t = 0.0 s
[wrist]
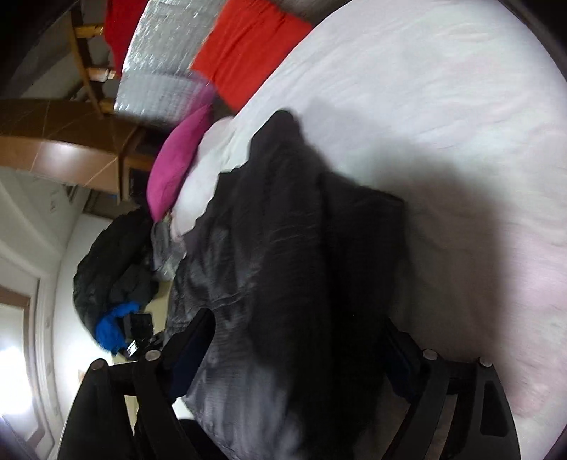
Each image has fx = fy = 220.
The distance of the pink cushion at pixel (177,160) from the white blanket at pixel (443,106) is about 66.7 centimeters.
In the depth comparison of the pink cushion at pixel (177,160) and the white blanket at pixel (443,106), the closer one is the white blanket.
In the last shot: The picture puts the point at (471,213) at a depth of 7.1 centimeters.
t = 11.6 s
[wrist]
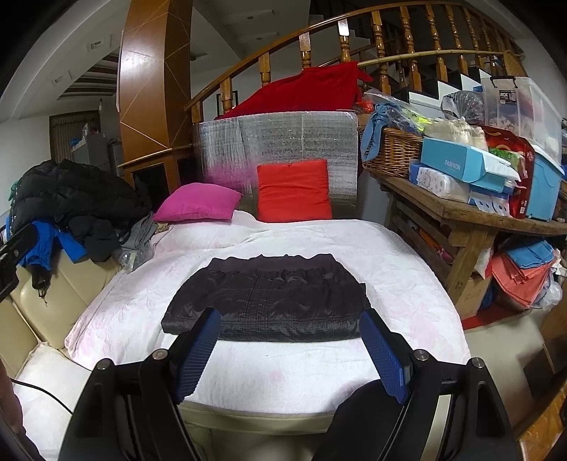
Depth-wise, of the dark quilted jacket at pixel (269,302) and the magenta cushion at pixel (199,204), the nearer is the dark quilted jacket.
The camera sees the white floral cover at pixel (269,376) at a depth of 39.7 centimeters.
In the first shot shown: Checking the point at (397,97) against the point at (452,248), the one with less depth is the point at (452,248).
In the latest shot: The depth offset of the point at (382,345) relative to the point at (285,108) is -97.3 centimeters.
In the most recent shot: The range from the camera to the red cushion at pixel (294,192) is 112.9 centimeters.
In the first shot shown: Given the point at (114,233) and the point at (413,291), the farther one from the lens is the point at (114,233).
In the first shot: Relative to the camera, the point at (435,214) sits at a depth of 8.9 centimeters.
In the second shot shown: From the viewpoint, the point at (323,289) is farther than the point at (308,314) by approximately 8.0 centimeters.
